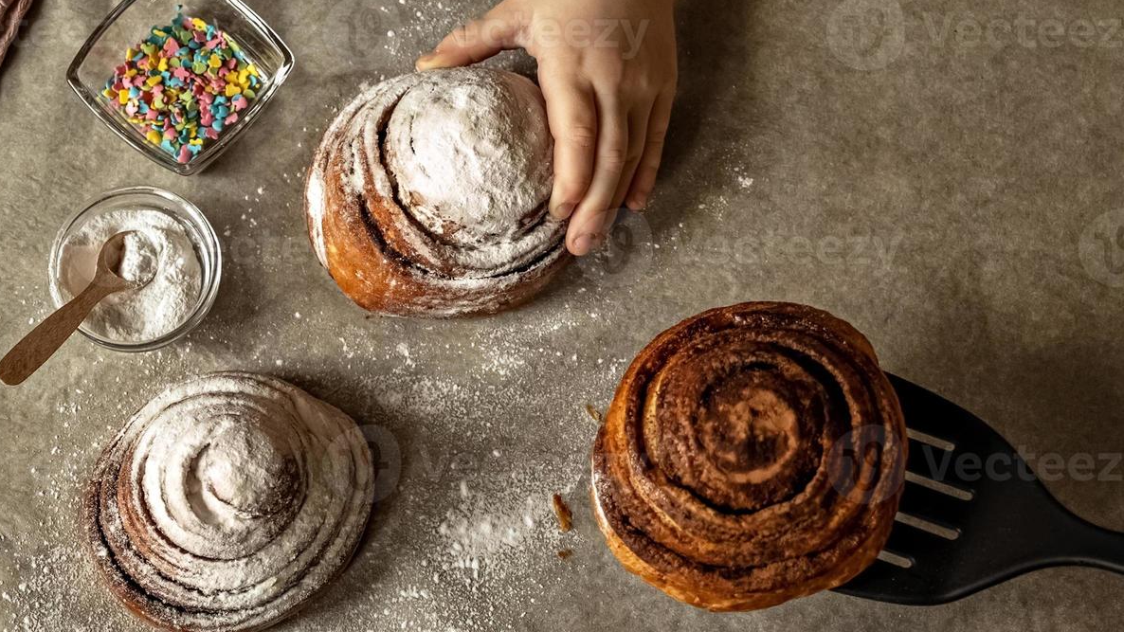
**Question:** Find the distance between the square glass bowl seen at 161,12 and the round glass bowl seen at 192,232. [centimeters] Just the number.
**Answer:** 9.0

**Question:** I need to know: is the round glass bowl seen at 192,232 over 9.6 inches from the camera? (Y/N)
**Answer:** Y.

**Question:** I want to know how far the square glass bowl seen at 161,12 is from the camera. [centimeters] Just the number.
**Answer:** 54.1

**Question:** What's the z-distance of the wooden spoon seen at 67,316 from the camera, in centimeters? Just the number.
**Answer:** 50.2

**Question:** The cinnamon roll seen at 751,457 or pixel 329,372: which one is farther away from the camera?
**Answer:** pixel 329,372

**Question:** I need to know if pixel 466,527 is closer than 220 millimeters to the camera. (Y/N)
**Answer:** N.

